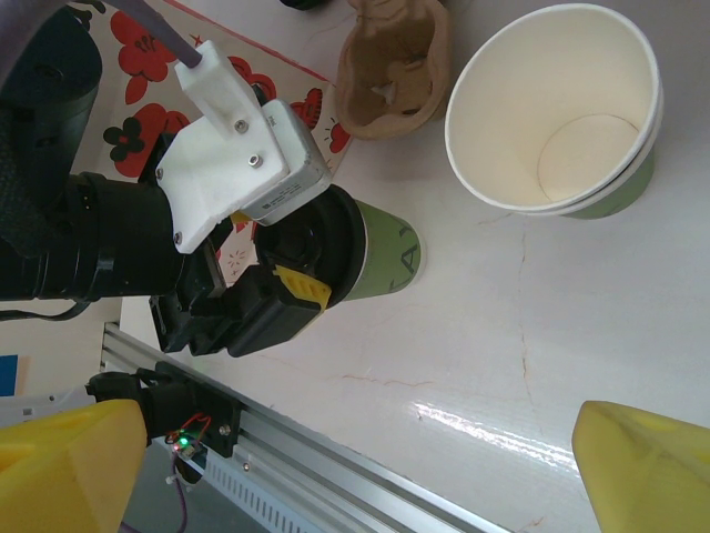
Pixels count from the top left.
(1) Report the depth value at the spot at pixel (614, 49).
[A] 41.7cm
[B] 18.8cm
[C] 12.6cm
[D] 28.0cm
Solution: B
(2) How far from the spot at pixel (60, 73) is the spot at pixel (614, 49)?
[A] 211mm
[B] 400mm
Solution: A
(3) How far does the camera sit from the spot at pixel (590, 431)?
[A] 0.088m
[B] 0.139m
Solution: A
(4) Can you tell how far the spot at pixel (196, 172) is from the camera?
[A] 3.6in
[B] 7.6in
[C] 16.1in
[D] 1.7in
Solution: B
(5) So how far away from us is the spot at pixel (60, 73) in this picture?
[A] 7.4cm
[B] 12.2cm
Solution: B
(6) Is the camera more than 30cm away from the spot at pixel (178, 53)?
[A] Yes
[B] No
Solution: B
